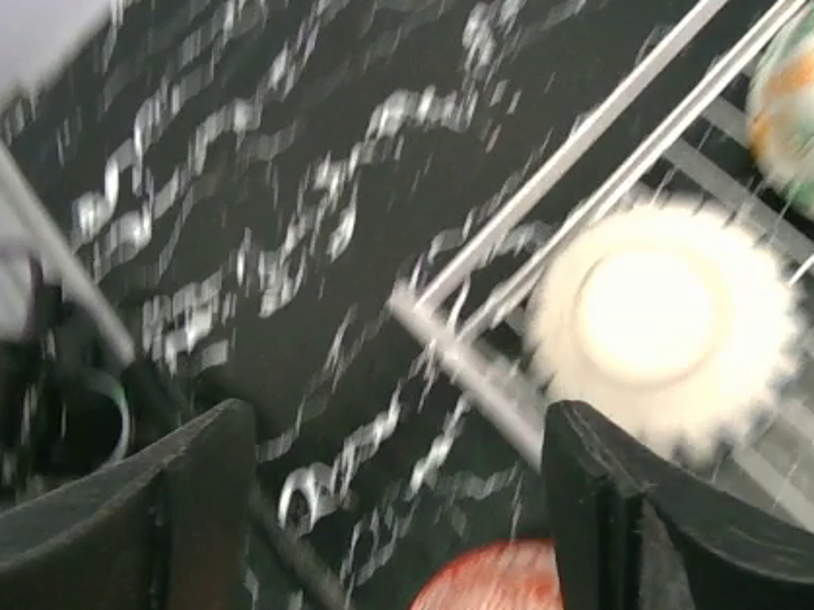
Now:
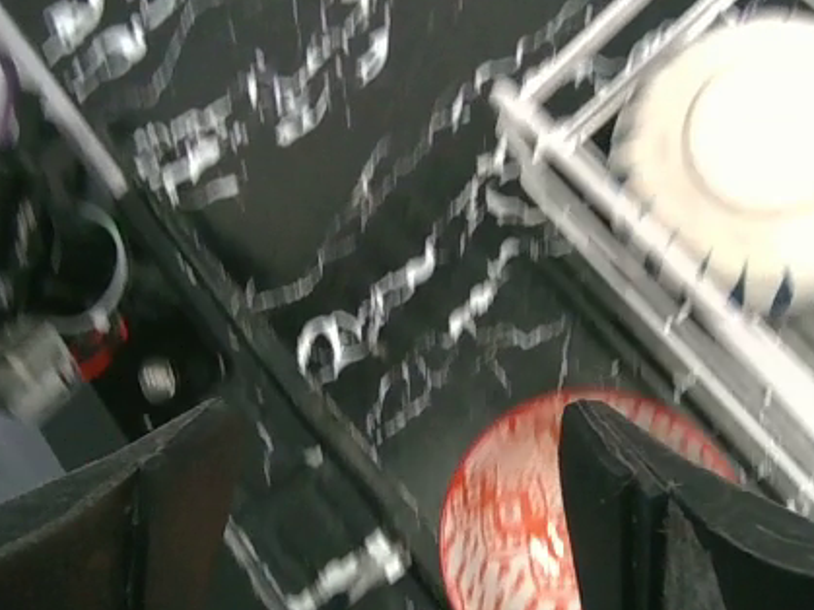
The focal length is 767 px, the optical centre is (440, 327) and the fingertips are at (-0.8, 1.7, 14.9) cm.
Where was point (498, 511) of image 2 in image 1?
out of view
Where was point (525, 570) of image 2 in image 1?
out of view
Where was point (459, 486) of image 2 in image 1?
out of view
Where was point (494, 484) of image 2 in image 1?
out of view
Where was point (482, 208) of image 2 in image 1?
[436, 369]
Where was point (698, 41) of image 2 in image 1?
[599, 223]
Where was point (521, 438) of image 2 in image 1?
[473, 585]
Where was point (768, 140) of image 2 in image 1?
[650, 315]
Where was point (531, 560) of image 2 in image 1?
out of view
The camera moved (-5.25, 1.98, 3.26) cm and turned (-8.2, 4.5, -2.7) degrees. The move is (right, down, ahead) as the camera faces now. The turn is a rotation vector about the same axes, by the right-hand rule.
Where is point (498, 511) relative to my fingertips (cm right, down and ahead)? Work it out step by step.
Same point in image 1: out of view, so can't triangulate
Estimated depth ~ 33.0 cm
Right of the camera = (x - centre x) * depth / focal length = (498 - 440) * 33.0 / 767 = 2.5 cm
Down from the camera = (y - centre y) * depth / focal length = (511 - 327) * 33.0 / 767 = 7.9 cm
Offset = (right, down, depth) - fingertips = (2.5, 7.9, 33.0) - (-0.8, 1.7, 14.9) = (3.3, 6.2, 18.1) cm
Between the fingers? no
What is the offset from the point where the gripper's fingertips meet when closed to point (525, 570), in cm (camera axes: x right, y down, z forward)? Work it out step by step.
Same point in image 1: out of view, so can't triangulate
Estimated depth ~ 33.0 cm
Right of the camera = (x - centre x) * depth / focal length = (525 - 440) * 33.0 / 767 = 3.7 cm
Down from the camera = (y - centre y) * depth / focal length = (570 - 327) * 33.0 / 767 = 10.5 cm
Offset = (right, down, depth) - fingertips = (3.7, 10.5, 33.0) - (-0.8, 1.7, 14.9) = (4.5, 8.8, 18.1) cm
Between the fingers? no
